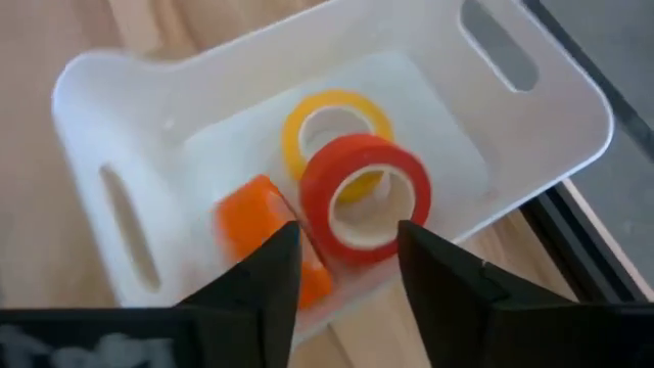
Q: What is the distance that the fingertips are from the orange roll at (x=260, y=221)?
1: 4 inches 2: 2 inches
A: 2: 2 inches
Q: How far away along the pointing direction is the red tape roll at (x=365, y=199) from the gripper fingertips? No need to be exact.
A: 3 inches.
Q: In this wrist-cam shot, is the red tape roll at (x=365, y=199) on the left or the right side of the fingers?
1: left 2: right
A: 2: right
